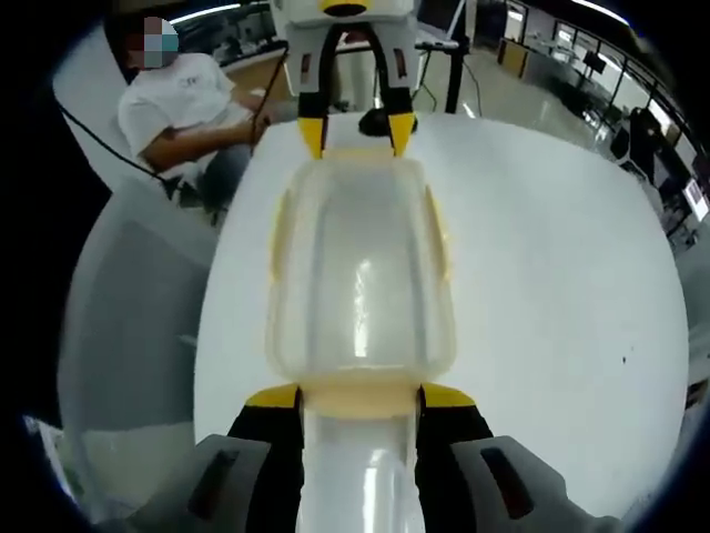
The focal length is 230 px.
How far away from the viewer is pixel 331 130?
36.3 cm

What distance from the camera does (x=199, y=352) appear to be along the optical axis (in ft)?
0.726

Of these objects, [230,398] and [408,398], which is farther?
[230,398]

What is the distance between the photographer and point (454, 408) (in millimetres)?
78

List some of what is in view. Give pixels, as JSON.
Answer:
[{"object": "white shirt", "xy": [183, 94]}]

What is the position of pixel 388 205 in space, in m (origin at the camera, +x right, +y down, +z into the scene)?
(0.026, -0.058, 0.194)

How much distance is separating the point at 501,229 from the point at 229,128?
2.732ft

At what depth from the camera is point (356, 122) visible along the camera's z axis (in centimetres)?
36.8

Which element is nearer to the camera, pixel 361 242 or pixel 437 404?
pixel 437 404

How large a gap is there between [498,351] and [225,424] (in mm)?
297

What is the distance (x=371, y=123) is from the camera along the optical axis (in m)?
0.328

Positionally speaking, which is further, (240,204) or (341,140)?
(341,140)

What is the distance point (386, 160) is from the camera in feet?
0.652

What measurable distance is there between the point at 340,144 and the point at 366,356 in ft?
1.058

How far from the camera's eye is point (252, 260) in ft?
0.866

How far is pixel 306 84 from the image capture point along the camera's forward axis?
0.138 m

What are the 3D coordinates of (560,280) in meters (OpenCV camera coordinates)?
(0.256, 0.008, 0.216)

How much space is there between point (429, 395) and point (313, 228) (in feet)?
0.513
